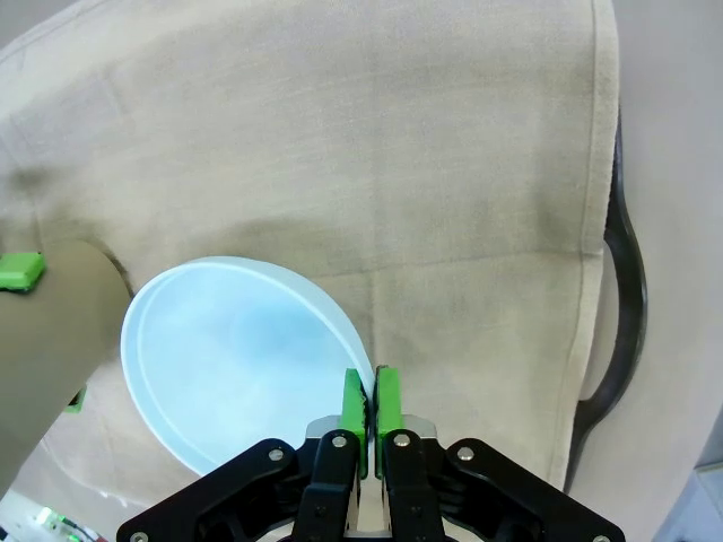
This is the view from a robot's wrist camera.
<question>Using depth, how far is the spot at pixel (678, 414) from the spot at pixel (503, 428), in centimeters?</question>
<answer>My estimate is 13 centimeters.</answer>
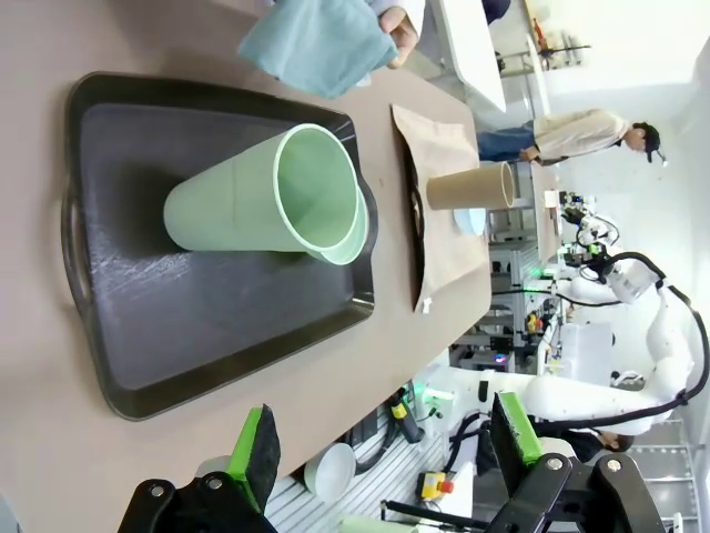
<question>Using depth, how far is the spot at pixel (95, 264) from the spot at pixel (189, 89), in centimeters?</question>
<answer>My estimate is 18 centimeters.</answer>
